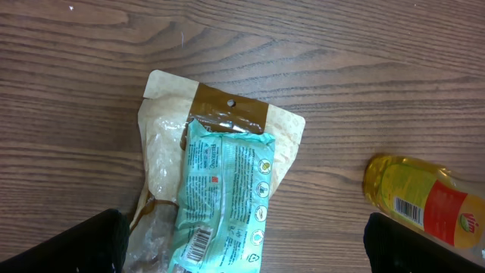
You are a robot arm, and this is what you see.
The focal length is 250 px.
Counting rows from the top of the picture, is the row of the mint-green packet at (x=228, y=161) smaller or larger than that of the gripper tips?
Smaller.
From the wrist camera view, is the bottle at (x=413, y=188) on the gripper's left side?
No.
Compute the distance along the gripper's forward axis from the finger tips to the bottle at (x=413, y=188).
4.1 in.
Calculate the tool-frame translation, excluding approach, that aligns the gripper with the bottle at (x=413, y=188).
Right 5.9 in and down 2.5 in.
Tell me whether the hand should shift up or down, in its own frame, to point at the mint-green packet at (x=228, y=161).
Down.
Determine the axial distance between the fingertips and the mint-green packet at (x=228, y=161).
4.0 in.
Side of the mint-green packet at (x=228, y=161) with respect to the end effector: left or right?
Left.
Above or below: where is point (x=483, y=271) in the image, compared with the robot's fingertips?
Below.
